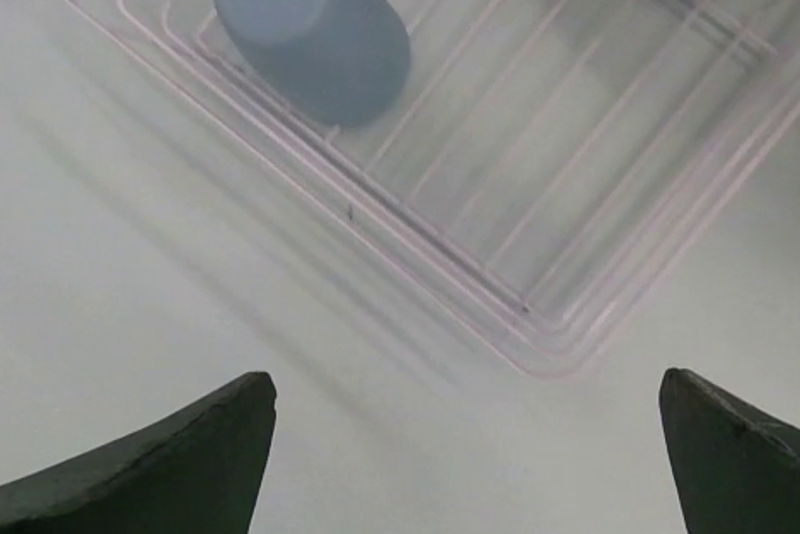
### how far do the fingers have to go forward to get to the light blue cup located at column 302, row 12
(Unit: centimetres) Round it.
About 19 centimetres along the axis.

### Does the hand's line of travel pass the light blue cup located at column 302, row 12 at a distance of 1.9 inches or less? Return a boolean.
false

